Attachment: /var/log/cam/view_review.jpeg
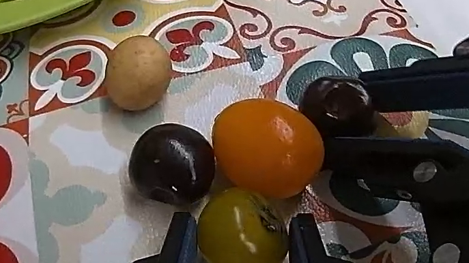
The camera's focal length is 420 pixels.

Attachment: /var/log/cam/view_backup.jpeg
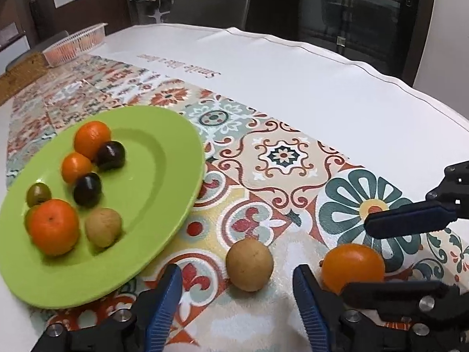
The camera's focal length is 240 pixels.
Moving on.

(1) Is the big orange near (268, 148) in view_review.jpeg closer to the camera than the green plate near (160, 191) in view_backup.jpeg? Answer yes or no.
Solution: Yes.
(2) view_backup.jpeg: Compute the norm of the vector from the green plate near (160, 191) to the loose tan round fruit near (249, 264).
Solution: 3 inches.
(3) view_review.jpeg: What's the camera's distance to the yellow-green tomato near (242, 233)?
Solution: 5 inches.
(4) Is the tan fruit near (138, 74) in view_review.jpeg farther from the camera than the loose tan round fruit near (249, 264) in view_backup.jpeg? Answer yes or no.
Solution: Yes.
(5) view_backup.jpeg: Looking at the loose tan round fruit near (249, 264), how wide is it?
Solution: 1 inch.
